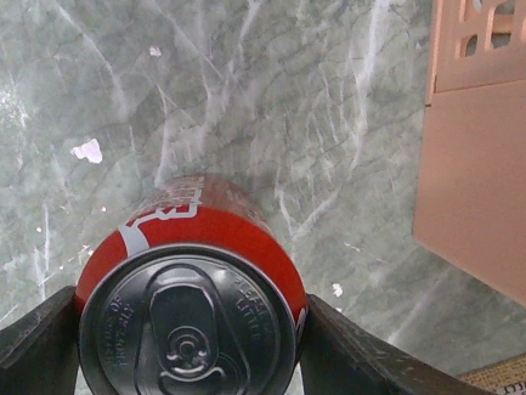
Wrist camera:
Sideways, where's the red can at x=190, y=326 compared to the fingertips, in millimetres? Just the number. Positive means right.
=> -3
